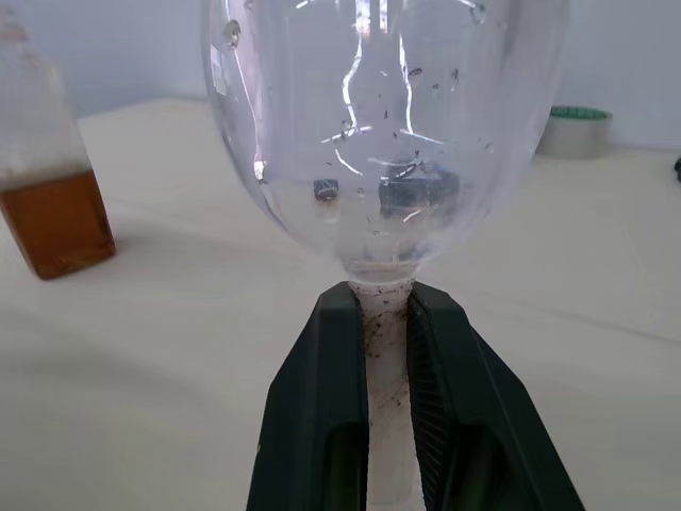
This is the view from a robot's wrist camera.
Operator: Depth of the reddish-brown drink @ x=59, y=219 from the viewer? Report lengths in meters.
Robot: 0.271 m.
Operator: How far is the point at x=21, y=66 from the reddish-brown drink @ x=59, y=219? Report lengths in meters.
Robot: 0.092 m.
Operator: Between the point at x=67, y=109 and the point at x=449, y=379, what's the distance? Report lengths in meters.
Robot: 0.294 m.
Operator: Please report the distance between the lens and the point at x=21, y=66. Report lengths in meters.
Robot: 0.235 m.
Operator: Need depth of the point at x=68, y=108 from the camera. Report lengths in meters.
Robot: 0.262 m.
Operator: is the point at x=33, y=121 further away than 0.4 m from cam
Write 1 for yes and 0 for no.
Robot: 0
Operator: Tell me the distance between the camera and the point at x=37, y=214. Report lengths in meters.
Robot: 0.263 m.
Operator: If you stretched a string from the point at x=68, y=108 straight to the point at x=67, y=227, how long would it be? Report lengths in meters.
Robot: 0.077 m.
